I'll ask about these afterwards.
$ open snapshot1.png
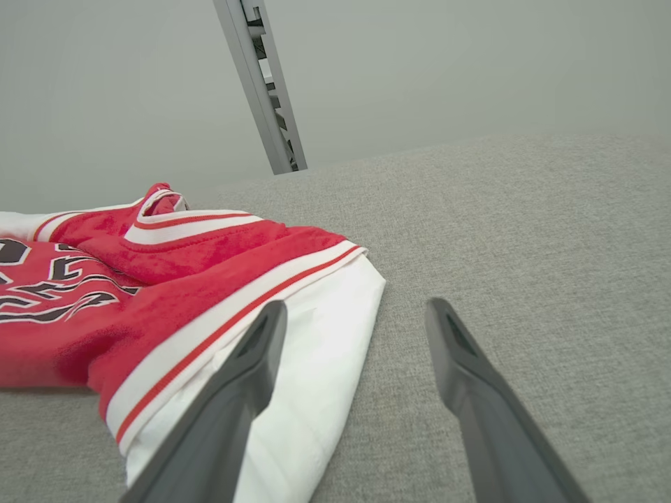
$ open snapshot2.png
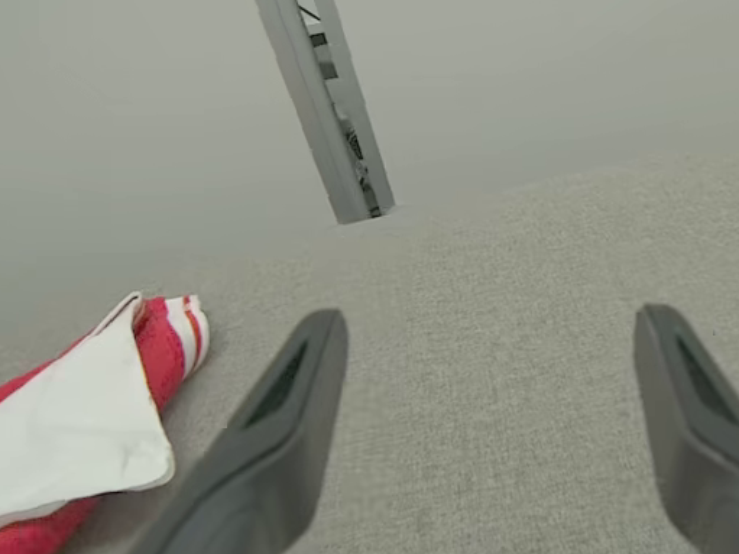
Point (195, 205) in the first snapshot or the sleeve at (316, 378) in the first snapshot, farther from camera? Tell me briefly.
Point (195, 205) in the first snapshot, I'd say.
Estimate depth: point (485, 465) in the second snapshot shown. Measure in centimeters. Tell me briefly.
I'd estimate 24.7 cm.
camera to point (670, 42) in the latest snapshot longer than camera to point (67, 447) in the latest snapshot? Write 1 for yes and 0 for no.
1
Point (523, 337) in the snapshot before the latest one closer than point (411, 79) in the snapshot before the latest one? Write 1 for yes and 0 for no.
1
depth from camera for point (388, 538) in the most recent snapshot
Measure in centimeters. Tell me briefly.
Estimated at 23.3 cm.
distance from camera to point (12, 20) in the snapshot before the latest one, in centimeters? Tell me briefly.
The depth is 52.5 cm.
